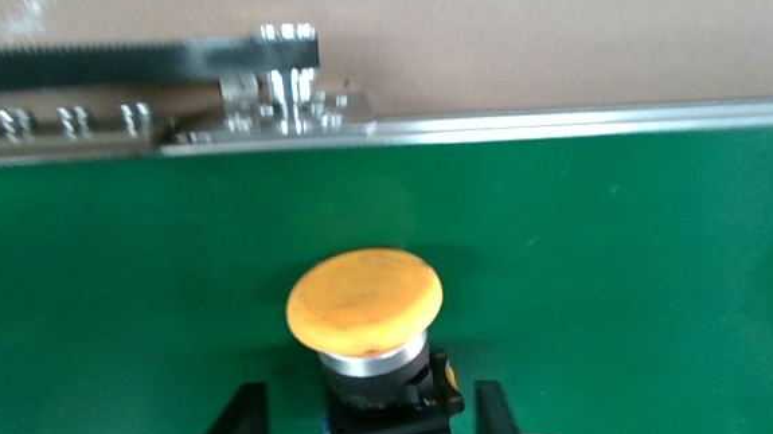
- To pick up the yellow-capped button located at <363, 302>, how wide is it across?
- 1.6 in
